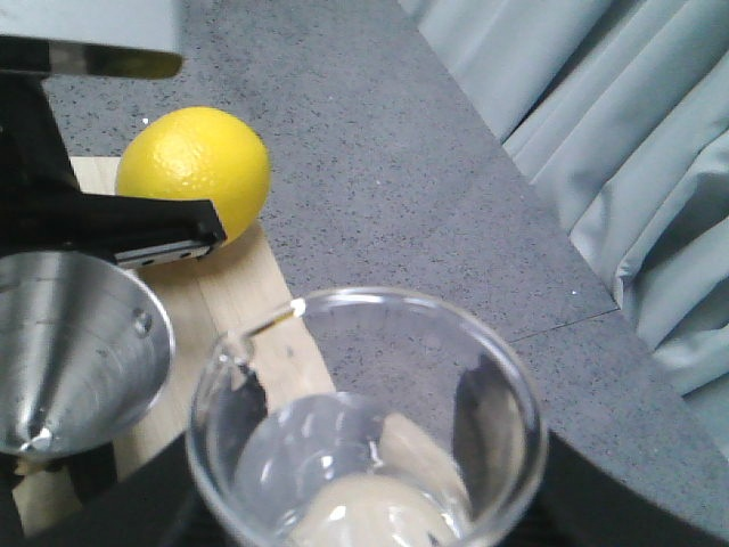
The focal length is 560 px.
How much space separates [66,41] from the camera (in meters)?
0.12

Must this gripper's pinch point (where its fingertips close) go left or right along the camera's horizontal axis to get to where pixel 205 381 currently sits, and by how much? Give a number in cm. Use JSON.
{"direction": "left", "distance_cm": 2.6}

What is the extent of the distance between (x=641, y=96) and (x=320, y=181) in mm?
275

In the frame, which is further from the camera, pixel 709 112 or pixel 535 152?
pixel 535 152

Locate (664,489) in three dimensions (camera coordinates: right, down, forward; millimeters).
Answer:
(204, 157, 387)

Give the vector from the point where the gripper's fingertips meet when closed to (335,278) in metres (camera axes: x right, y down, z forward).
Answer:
(-0.022, -0.021, 0.237)

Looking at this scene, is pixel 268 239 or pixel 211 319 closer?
pixel 211 319

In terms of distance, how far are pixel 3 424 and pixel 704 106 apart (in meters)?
0.47

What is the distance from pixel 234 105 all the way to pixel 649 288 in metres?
0.37

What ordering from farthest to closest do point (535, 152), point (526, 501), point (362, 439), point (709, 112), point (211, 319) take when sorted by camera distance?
point (535, 152) → point (709, 112) → point (211, 319) → point (362, 439) → point (526, 501)

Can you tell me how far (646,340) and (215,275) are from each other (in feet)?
1.23

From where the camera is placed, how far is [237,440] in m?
0.09

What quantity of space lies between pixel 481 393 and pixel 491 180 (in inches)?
17.81

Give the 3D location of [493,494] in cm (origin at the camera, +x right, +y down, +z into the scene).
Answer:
(1.8, 3.3, 8.1)

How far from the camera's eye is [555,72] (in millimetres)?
539

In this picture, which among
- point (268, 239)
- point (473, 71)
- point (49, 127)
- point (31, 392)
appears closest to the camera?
point (31, 392)

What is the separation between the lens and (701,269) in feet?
1.42

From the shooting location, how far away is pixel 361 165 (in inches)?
17.35

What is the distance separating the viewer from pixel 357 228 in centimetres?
39.3

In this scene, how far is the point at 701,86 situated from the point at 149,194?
1.355 feet

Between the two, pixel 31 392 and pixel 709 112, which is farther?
pixel 709 112

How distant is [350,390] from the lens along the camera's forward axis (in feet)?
0.34

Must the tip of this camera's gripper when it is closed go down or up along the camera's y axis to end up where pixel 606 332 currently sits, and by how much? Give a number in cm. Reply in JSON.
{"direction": "down", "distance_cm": 2.7}

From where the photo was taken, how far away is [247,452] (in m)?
0.09

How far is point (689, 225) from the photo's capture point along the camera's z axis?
1.458 feet

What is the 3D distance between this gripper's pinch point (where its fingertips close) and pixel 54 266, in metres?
0.08

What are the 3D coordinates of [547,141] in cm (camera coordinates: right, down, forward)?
(17.1, -11.4, 53.6)
